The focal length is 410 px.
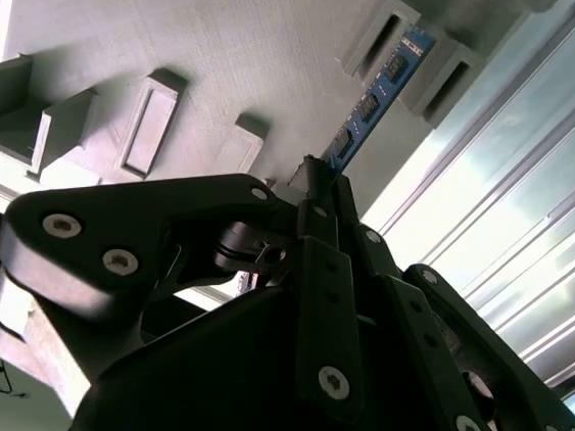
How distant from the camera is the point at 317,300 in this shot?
3.27 inches

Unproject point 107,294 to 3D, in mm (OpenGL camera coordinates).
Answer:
(-31, -14, -69)

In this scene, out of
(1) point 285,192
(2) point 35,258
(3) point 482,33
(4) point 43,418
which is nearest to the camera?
(2) point 35,258

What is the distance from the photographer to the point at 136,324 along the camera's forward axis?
77mm

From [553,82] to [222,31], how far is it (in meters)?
0.164

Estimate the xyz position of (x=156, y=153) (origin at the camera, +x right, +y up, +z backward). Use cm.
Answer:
(-7.2, 3.4, -22.2)

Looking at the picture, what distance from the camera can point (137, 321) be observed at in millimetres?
77

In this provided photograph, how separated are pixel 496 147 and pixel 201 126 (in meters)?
0.159

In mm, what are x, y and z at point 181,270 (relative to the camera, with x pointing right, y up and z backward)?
(-27, -14, -104)

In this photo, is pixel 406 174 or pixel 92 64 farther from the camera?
pixel 406 174

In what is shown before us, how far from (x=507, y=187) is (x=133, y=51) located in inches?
8.37

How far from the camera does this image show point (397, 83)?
5.63 inches

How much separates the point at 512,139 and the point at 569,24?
0.188 feet

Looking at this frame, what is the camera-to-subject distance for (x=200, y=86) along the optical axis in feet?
0.669

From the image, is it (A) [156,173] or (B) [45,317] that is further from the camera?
(A) [156,173]

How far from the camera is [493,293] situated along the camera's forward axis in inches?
10.56

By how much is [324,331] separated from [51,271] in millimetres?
49

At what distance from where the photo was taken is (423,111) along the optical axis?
185 mm

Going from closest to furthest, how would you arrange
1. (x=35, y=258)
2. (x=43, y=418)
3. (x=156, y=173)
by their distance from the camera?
(x=35, y=258) → (x=156, y=173) → (x=43, y=418)

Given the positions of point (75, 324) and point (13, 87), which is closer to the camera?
point (75, 324)

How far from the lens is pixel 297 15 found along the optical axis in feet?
0.604

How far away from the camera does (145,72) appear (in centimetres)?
20.2

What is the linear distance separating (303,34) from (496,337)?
151 mm
